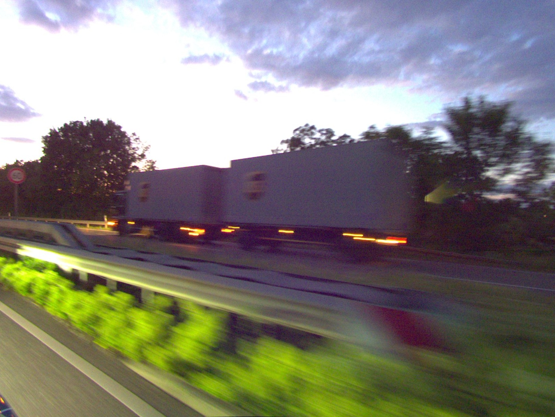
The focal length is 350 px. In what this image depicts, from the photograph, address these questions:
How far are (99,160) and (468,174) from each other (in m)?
32.4

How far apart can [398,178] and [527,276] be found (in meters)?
4.31

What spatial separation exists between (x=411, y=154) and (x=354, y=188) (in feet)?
6.49

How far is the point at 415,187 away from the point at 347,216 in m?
2.31

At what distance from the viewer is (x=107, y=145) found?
3482 cm

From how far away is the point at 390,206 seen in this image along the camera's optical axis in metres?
10.7

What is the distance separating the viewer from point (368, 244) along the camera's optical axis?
444 inches

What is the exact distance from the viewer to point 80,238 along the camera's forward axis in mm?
6540

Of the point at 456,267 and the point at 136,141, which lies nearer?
the point at 456,267

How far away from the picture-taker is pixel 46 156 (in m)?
39.0

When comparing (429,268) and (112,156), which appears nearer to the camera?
(429,268)

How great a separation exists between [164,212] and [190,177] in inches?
109

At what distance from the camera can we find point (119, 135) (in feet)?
125

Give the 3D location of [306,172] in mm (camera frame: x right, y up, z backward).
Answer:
(1052, 1275, -12768)

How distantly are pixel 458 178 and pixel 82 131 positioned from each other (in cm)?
3724

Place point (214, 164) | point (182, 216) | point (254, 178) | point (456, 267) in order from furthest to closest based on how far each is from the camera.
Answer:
point (182, 216) > point (214, 164) > point (254, 178) > point (456, 267)

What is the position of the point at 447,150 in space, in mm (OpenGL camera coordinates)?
(7069, 2337, -15063)

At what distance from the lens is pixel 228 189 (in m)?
17.1

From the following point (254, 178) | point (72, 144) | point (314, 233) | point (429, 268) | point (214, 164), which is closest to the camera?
point (429, 268)

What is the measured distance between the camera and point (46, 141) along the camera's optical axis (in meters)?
39.6

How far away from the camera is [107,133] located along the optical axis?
119 ft

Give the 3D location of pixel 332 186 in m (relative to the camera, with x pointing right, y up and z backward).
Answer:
(1.88, 0.73, -12.03)

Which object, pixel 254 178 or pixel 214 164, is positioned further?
pixel 214 164
